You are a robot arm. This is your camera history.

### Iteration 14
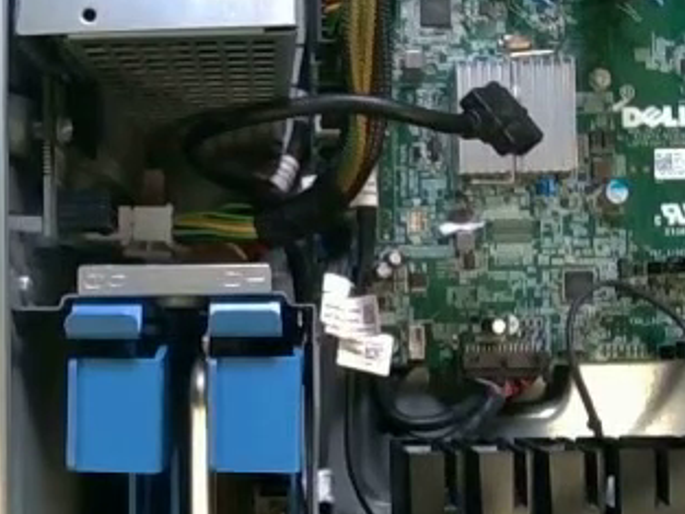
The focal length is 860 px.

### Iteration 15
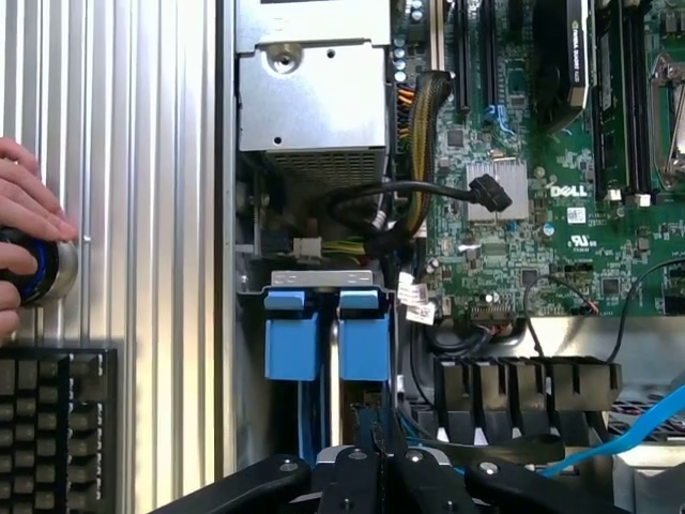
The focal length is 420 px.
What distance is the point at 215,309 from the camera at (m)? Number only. 0.172
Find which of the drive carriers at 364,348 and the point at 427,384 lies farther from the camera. point at 427,384
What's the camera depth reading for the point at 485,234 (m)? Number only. 0.316
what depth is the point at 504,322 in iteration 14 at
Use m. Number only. 0.339
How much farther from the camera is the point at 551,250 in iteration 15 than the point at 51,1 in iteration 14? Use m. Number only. 0.127
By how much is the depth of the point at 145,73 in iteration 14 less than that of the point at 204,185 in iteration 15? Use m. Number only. 0.138
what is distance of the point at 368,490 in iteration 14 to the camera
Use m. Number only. 0.341
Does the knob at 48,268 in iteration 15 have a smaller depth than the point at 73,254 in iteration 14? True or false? False.
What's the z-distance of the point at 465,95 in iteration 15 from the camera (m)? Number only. 0.315
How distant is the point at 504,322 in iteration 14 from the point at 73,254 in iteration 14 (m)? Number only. 0.179
